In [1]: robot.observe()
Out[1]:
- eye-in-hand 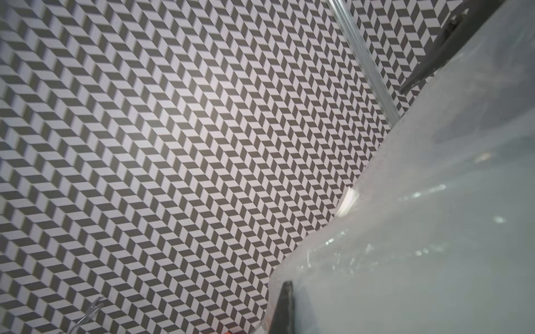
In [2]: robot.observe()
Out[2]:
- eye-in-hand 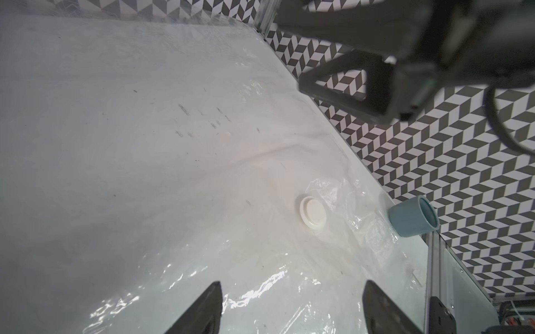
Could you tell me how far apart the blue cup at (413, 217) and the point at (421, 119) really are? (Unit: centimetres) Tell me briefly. Approximately 22 cm.
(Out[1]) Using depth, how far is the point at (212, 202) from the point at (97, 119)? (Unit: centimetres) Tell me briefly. Estimated: 30 cm.
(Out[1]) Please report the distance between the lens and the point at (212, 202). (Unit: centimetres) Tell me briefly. It's about 50 cm away.
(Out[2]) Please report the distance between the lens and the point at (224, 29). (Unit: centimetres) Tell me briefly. Approximately 44 cm.
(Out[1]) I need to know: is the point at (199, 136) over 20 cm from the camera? yep
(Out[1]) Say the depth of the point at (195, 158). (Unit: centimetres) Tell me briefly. 47 cm from the camera.
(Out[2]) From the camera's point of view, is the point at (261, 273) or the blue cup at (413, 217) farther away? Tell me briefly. The blue cup at (413, 217), by depth.
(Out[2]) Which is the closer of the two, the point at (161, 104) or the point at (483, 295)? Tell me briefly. the point at (161, 104)
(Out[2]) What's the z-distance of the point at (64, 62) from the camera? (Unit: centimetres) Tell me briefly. It's about 23 cm away.
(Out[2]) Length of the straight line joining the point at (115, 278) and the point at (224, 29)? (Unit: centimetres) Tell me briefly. Roughly 49 cm in a straight line.
